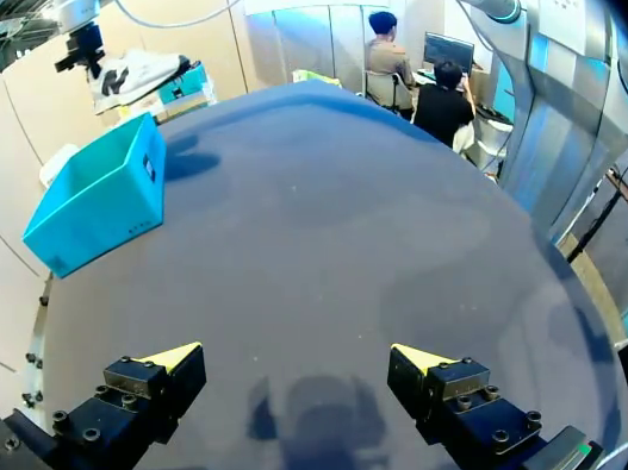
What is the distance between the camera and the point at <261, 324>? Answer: About 27.5 cm.
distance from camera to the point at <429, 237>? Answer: About 34.6 cm.
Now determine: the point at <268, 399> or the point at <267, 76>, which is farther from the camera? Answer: The point at <267, 76>.
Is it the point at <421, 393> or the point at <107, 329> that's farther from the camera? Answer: The point at <107, 329>.
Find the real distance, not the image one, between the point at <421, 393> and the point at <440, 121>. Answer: About 181.6 cm.
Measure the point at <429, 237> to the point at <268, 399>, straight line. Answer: About 30.2 cm.
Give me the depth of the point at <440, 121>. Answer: About 145.0 cm.
